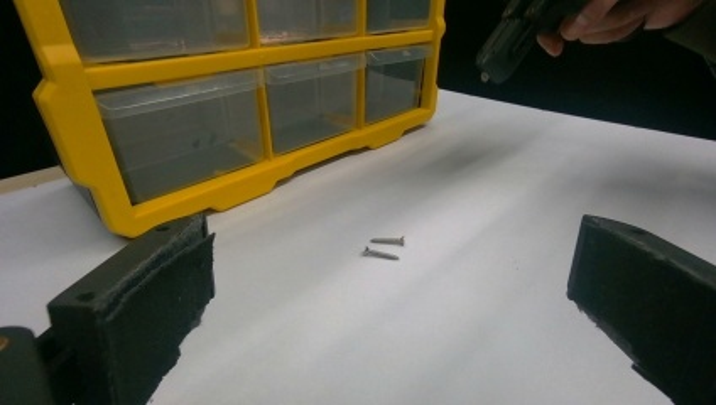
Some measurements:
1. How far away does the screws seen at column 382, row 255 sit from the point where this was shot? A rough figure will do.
Estimated at 26 cm.
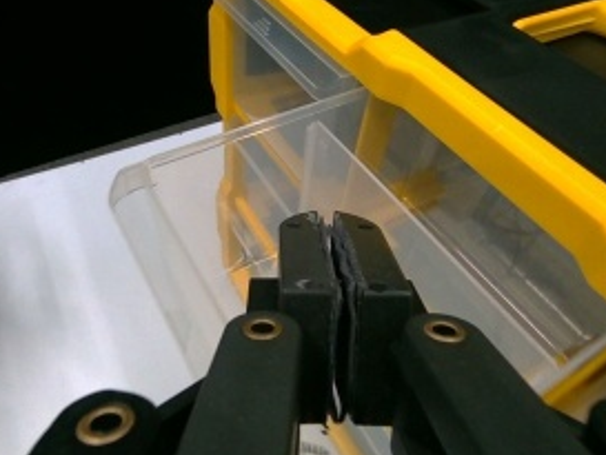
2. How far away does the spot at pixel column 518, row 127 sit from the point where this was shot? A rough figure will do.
Estimated at 15 cm.
